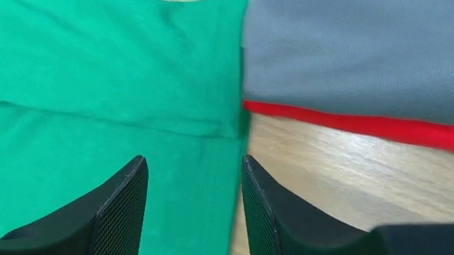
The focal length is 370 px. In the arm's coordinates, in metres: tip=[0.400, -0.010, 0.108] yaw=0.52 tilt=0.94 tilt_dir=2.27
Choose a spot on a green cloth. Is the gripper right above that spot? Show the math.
Green cloth: at (38, 90)
Where the gripper would land: (231, 151)
Offset right in the picture ≈ -0.140 m
Offset up in the picture ≈ 0.045 m
Picture right, in the arm's axes = (cos(yaw), sin(yaw)) = (cos(0.52), sin(0.52)) = (0.868, 0.497)
Picture up, in the arm's axes = (-sin(yaw), cos(yaw)) = (-0.497, 0.868)
Move = offset right × picture right + offset up × picture up = -0.140 × (0.868, 0.497) + 0.045 × (-0.497, 0.868) = (-0.144, -0.031) m
Target = tip + move = (0.400, -0.010) + (-0.144, -0.031) = (0.256, -0.041) m
Length of the move = √((-0.144)² + (-0.031)²) = 0.147 m
Lined up (within 0.02 m)? 0.147 ≥ 0.02, so no
